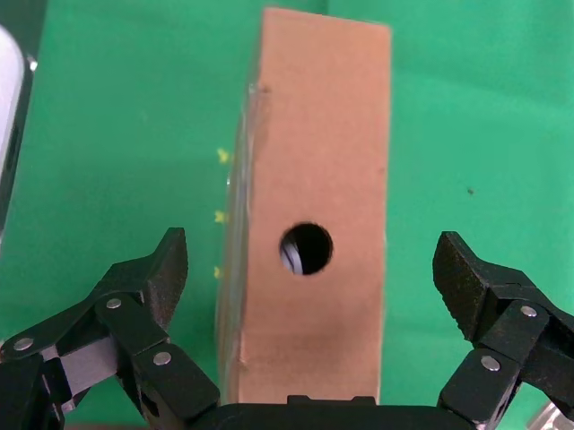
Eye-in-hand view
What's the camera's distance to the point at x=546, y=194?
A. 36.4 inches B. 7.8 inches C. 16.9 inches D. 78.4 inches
C. 16.9 inches
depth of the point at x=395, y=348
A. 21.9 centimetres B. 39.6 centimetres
B. 39.6 centimetres
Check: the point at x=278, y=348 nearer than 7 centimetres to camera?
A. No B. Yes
A. No
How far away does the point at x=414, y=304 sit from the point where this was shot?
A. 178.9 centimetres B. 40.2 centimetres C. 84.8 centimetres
B. 40.2 centimetres
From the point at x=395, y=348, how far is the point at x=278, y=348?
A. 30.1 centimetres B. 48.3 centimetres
A. 30.1 centimetres
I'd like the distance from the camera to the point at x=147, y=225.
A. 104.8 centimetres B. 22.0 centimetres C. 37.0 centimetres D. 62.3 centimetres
C. 37.0 centimetres
